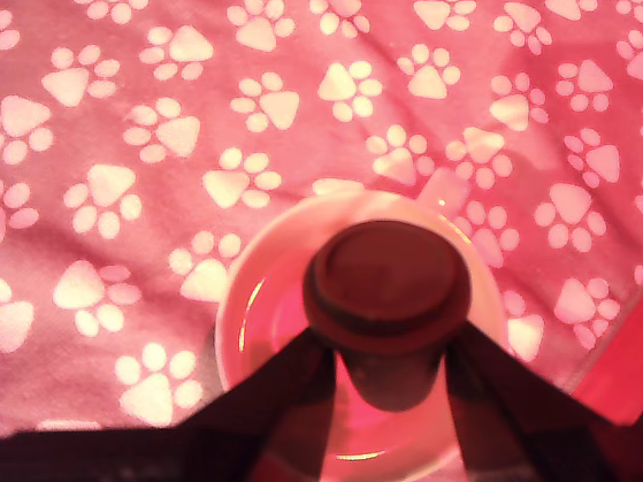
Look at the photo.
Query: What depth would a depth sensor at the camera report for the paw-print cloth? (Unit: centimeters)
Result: 24.9 cm
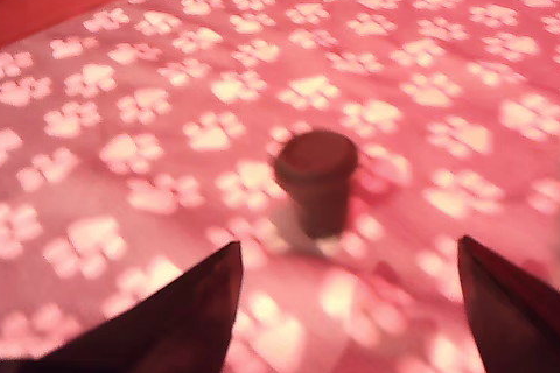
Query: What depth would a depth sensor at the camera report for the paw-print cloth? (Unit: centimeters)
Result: 38.4 cm
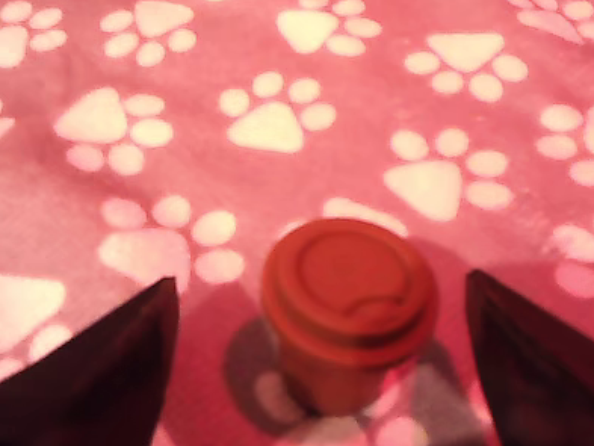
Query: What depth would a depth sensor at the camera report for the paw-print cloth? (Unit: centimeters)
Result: 22.5 cm
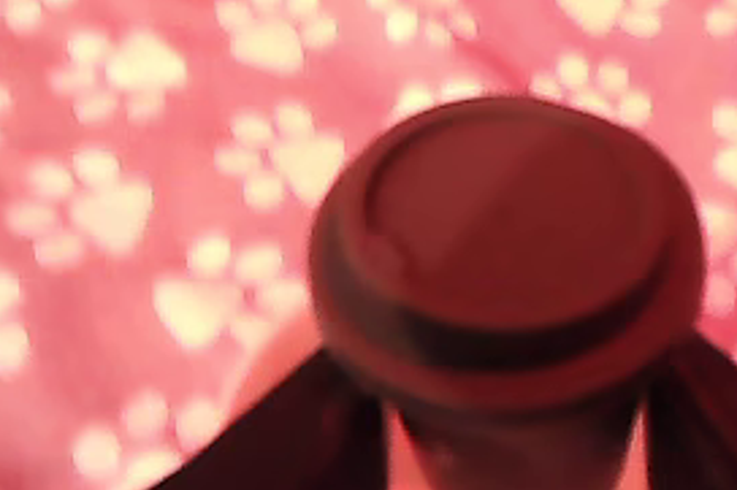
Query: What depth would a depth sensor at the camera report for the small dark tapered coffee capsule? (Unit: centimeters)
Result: 9.9 cm
